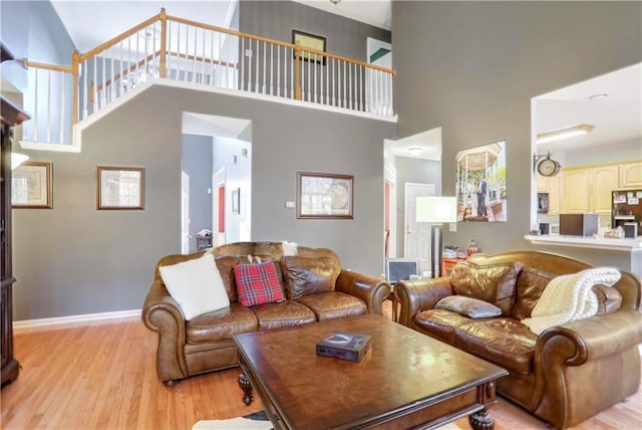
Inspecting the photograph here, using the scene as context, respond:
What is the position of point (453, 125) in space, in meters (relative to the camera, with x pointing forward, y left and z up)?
(4.42, -1.84, 1.24)

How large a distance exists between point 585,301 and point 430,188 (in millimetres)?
5292

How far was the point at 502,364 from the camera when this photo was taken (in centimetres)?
203

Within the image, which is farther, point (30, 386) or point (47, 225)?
point (47, 225)

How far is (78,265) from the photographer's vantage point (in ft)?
12.4

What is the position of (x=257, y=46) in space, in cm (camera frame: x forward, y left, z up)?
(495, 99, 261)

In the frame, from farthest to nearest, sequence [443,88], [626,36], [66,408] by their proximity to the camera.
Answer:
1. [443,88]
2. [626,36]
3. [66,408]

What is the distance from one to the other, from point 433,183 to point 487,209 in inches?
131

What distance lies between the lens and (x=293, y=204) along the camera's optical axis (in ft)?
15.8

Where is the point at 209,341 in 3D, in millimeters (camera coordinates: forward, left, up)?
(2365, 829, -933)

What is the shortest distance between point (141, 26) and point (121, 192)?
6.67 ft

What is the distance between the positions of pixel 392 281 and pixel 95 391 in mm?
2794

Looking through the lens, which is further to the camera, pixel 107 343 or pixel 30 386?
pixel 107 343

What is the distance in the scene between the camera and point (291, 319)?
2578mm

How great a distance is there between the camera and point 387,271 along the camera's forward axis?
3676 millimetres

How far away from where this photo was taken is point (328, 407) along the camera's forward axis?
1.25 m

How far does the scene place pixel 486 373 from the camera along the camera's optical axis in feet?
4.90

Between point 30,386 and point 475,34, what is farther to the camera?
point 475,34

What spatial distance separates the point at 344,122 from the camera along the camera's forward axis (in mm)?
5168

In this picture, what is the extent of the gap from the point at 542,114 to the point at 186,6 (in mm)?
5920

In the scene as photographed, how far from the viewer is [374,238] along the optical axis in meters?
5.41

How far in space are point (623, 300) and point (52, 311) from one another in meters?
5.38

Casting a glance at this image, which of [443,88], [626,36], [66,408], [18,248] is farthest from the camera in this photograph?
[443,88]
